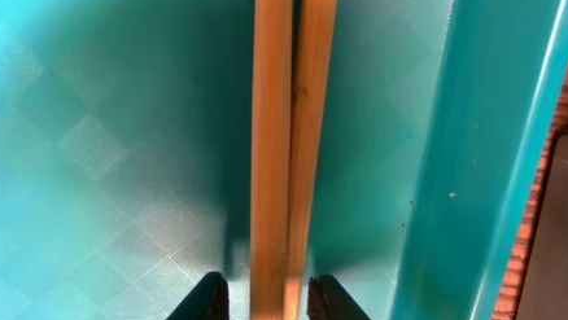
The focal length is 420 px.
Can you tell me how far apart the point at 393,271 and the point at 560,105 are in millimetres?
52

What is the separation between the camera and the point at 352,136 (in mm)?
92

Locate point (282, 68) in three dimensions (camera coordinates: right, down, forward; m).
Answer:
(0.000, -0.017, 0.079)

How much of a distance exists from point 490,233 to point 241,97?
0.06 metres

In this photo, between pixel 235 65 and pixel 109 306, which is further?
pixel 109 306

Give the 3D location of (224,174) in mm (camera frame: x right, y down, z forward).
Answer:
(-13, 3, 95)

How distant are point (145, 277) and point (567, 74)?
106 millimetres

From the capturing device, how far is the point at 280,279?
0.299 ft

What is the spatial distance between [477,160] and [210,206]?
58 millimetres

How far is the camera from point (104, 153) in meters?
0.09

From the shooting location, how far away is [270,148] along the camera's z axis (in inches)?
3.24

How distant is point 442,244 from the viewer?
0.09m

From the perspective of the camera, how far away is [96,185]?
9.6 centimetres

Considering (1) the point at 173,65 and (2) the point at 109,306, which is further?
(2) the point at 109,306

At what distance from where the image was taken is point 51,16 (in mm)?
83

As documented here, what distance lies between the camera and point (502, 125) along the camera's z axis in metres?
0.08

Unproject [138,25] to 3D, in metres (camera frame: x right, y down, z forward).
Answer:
(-0.030, -0.028, 0.084)

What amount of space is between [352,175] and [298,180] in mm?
14

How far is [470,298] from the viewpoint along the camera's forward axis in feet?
0.30

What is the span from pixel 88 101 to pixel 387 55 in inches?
2.54
